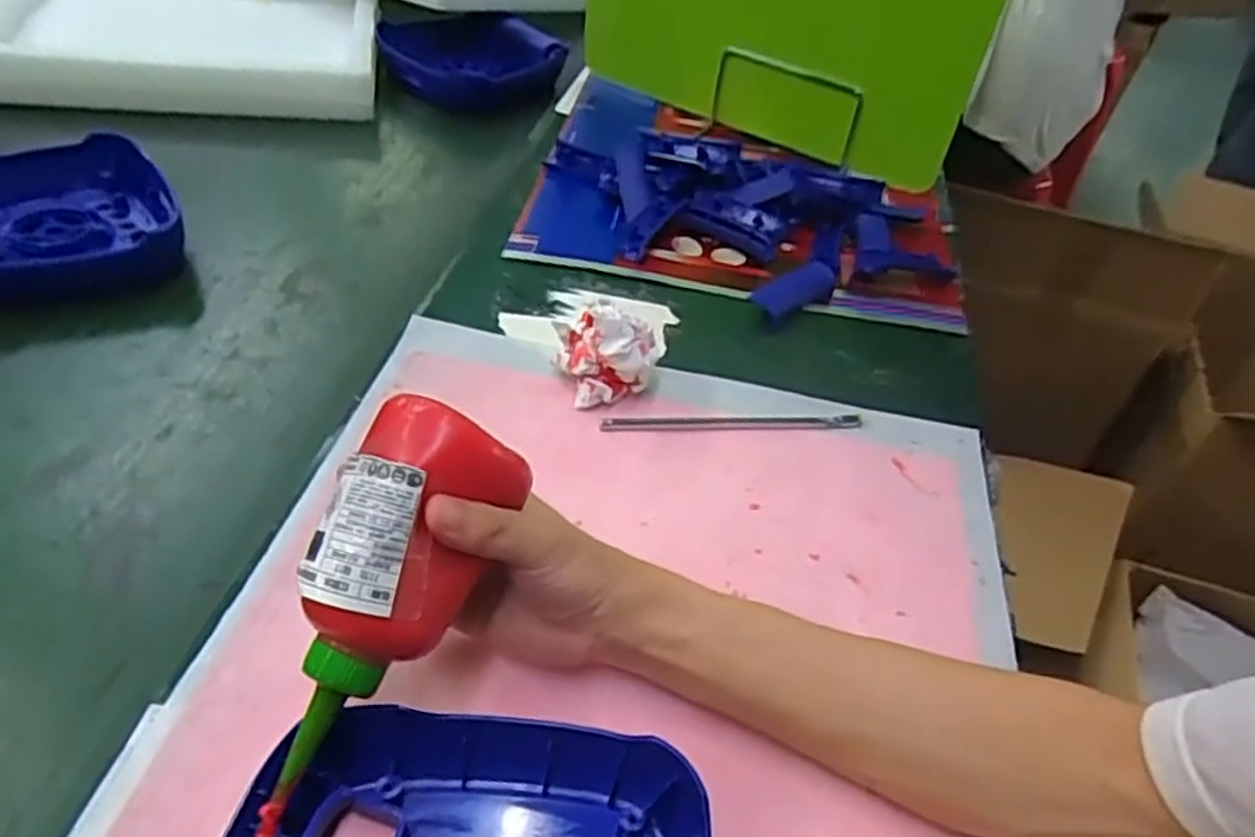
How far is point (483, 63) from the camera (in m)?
0.835
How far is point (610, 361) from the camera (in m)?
0.506
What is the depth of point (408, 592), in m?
0.291
